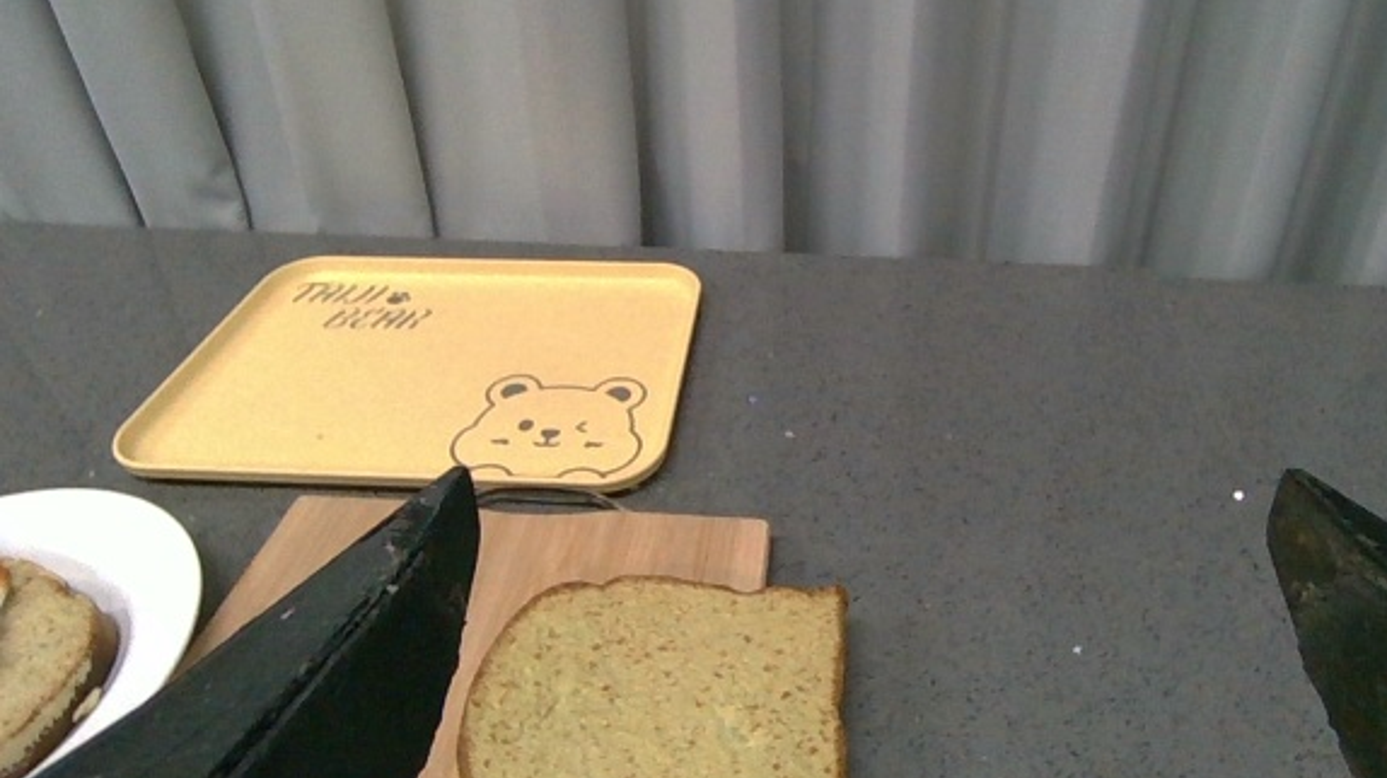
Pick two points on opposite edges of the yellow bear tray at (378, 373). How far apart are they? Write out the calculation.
Actual size ≈ 30.9 cm
Opposite edges: (179, 366), (681, 377)
Size in pixels = √((681 - 179)² + (377 - 366)²) = 502 px
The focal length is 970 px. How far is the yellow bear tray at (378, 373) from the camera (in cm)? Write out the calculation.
Depth = focal length × actual size / size in pixels = 970 × 30.9 / 502 = 59.7 cm
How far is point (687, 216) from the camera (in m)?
0.74
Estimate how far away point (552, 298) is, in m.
0.67
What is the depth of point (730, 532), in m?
0.46
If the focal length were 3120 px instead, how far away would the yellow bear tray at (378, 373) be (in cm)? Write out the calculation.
Depth = focal length × actual size / size in pixels = 3120 × 30.9 / 502 = 192.0 cm
